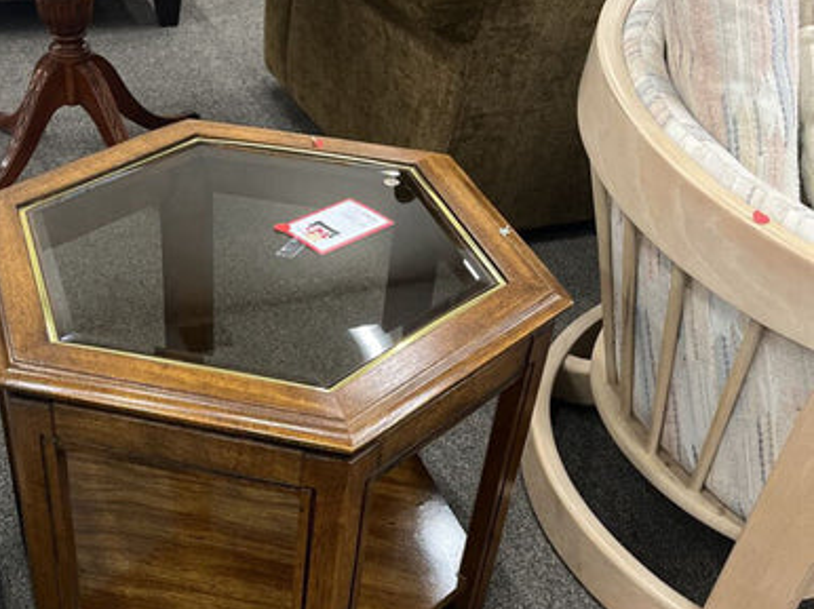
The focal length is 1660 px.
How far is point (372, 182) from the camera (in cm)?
189.8
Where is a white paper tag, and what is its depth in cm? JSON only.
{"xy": [336, 226], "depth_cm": 182.5}
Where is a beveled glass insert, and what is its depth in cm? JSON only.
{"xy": [243, 270], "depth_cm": 177.6}
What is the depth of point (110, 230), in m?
1.814
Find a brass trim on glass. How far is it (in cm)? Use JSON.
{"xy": [258, 148], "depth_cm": 194.7}
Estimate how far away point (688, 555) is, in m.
2.216
